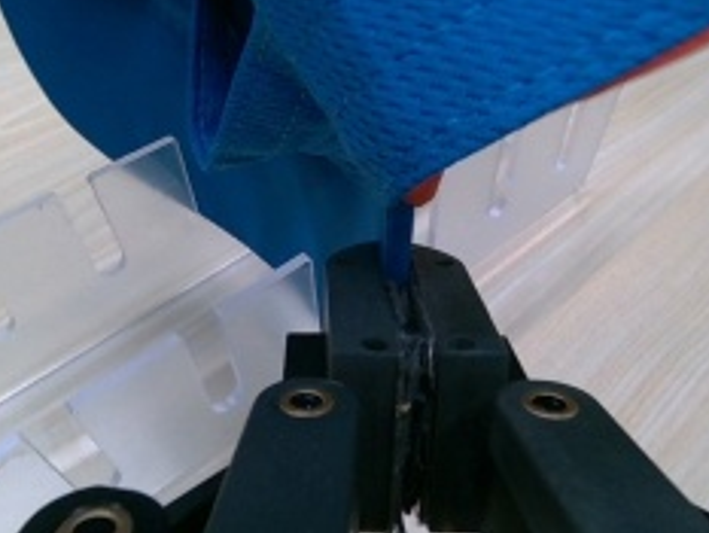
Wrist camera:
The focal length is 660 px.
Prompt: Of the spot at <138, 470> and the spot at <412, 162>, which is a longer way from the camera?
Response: spot at <138, 470>

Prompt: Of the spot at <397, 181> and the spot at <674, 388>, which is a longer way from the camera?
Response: spot at <674, 388>

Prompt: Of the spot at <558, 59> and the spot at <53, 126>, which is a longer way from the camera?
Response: spot at <53, 126>

